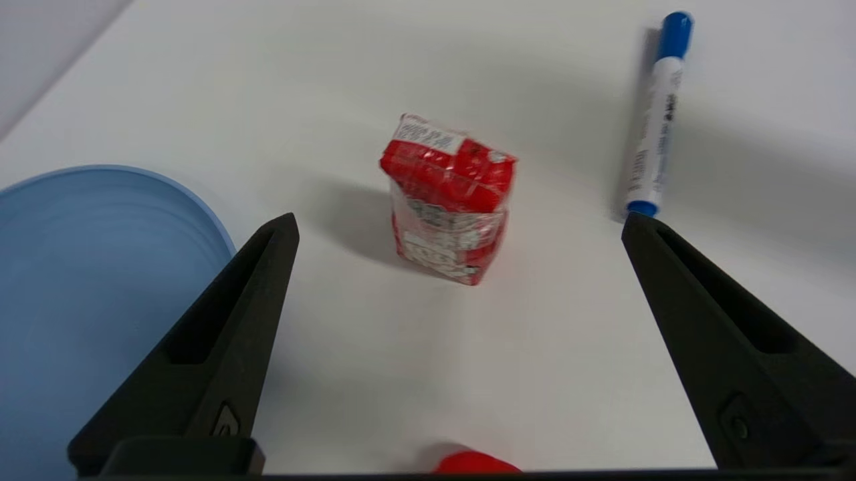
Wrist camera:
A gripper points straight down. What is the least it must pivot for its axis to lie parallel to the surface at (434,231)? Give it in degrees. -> 4 deg
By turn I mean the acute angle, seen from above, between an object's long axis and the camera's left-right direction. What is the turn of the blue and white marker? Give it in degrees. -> 71 deg
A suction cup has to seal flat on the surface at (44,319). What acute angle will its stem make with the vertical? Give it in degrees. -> 3 deg
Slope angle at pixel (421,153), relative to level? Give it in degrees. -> 3 deg
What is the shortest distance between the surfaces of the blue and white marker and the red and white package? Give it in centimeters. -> 7.3 cm
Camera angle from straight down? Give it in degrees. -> 22 deg
